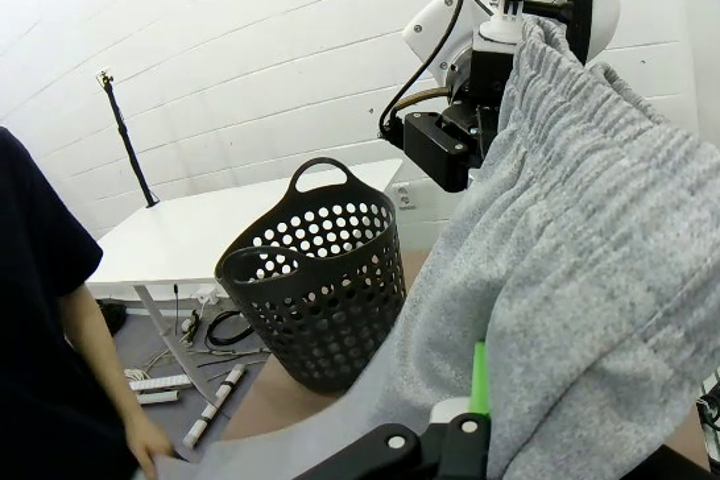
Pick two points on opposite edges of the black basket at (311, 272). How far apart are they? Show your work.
Physical span ≈ 23.7 cm
Edges: (265, 343), (391, 202)
Apparent span = √((391 − 265)² + (343 − 202)²) = 189 px
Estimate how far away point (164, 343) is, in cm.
237.1
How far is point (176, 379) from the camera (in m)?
2.021
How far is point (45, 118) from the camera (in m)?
2.087
